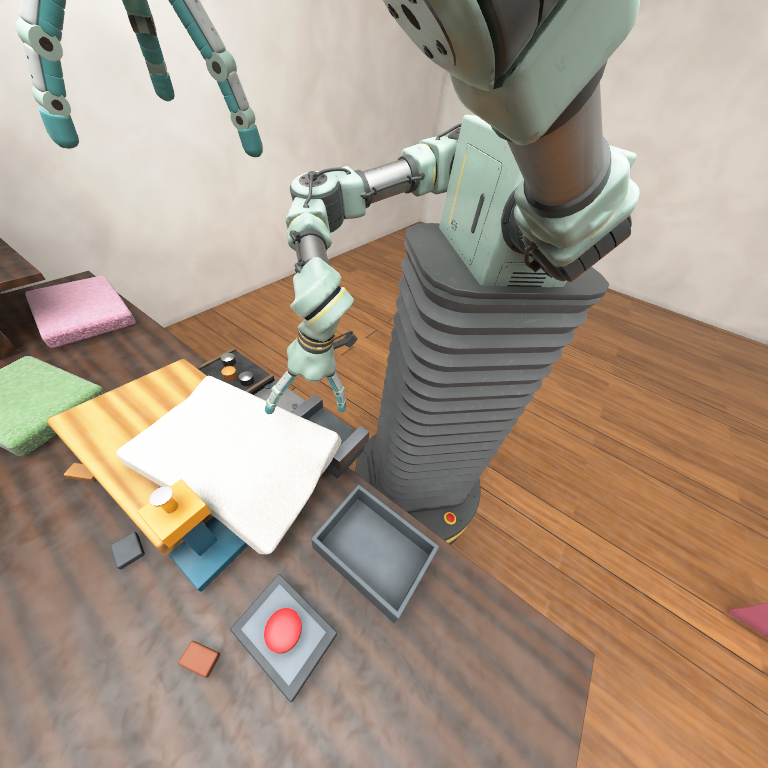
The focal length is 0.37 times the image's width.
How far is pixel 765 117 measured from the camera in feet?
7.62

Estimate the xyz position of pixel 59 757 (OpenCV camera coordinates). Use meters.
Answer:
(-0.428, 0.493, 0.410)

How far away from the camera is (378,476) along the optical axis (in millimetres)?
1225

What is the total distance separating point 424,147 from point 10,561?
3.613 ft

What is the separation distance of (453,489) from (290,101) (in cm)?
270.0

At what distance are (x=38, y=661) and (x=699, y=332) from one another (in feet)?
14.61

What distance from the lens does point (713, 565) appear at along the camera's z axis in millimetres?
1456

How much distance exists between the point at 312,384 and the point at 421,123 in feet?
10.68

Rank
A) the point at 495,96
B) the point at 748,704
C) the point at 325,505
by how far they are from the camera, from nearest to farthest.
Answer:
the point at 495,96
the point at 325,505
the point at 748,704

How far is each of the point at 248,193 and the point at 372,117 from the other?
1.46 meters

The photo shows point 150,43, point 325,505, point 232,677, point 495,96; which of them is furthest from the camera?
point 325,505

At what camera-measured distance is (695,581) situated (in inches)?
55.02

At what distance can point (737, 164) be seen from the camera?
8.234 feet

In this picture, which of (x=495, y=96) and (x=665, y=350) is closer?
(x=495, y=96)

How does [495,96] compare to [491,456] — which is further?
[491,456]

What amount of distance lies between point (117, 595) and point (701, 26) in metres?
4.43

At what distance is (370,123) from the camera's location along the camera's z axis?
2802mm

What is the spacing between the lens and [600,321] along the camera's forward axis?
2932 millimetres

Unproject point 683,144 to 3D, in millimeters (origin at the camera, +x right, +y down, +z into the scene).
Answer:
(2520, -2015, 2617)

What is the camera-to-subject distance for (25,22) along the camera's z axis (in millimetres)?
208

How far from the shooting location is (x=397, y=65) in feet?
8.96

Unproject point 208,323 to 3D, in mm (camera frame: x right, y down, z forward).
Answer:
(-1292, -445, 2289)

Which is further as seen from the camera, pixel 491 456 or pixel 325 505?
pixel 491 456
